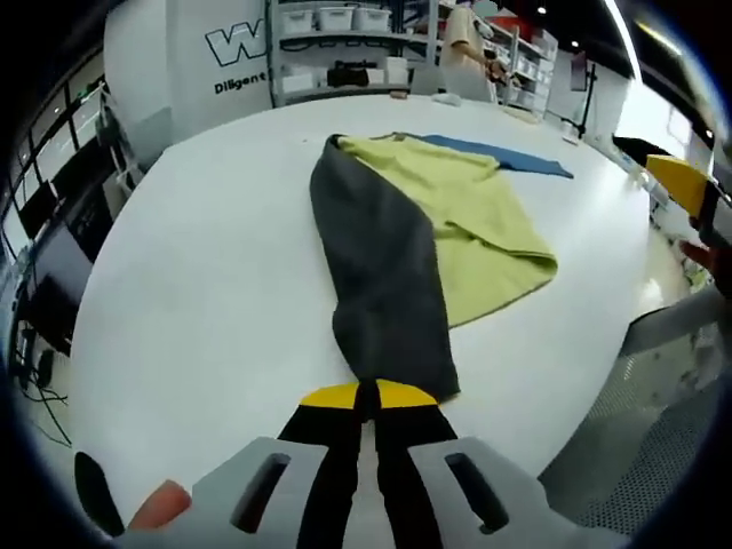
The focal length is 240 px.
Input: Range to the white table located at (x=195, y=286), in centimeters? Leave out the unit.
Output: 19.5
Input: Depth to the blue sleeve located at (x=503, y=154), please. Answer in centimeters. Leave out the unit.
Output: 42.9
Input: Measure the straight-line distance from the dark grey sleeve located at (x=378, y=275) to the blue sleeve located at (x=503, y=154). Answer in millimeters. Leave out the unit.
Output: 456
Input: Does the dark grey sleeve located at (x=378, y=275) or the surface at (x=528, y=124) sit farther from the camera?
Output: surface at (x=528, y=124)
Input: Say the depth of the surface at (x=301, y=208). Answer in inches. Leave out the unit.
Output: 10.6
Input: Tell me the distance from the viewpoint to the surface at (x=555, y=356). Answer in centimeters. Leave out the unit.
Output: 15.1
